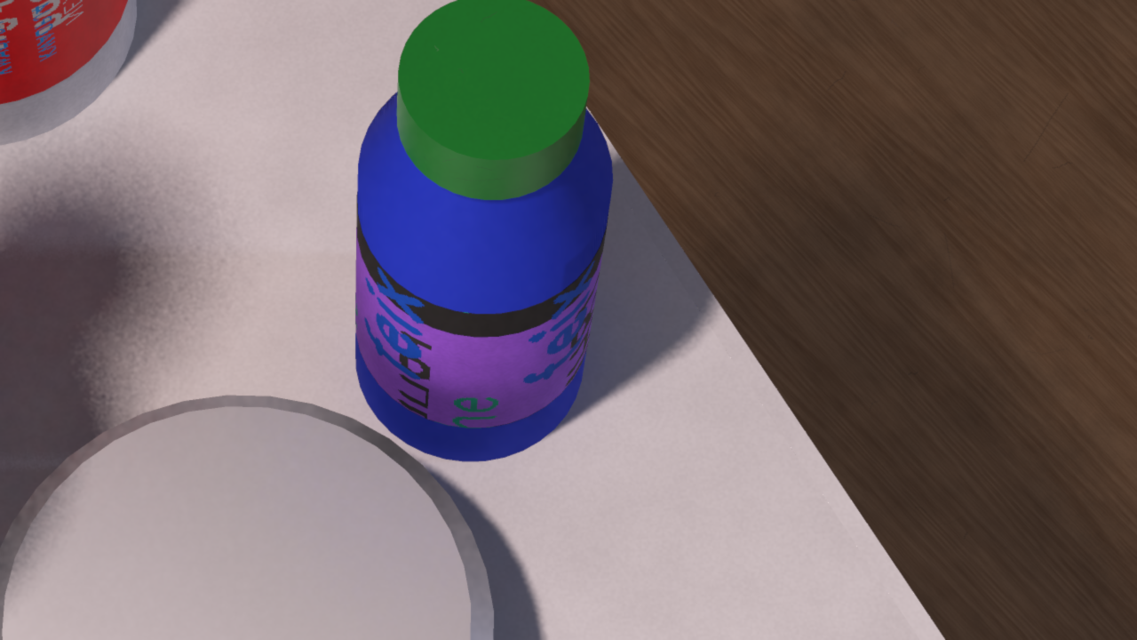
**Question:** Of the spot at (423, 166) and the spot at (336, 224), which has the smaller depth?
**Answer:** The spot at (423, 166).

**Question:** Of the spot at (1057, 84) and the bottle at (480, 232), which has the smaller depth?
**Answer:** The bottle at (480, 232).

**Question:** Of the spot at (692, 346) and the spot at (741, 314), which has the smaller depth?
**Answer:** The spot at (692, 346).

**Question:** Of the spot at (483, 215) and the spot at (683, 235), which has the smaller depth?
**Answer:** The spot at (483, 215).

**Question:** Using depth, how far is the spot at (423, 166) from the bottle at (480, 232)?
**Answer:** 15 millimetres.

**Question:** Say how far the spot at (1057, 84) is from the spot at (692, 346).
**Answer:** 1611 millimetres.

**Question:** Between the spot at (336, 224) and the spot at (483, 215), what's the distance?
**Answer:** 97 millimetres.

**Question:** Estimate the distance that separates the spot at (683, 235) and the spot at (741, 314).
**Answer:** 67 millimetres.

